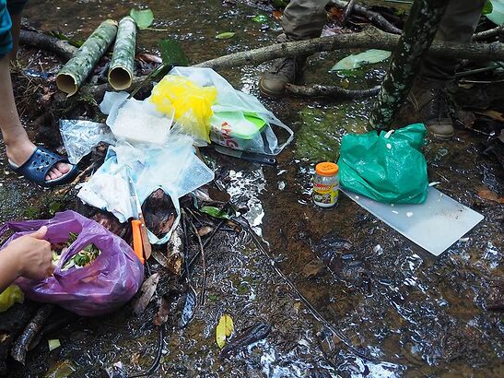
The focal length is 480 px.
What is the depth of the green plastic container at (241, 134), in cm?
272.7
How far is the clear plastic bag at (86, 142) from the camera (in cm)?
282.8
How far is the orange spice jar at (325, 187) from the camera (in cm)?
238.3
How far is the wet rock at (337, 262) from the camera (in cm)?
219.9
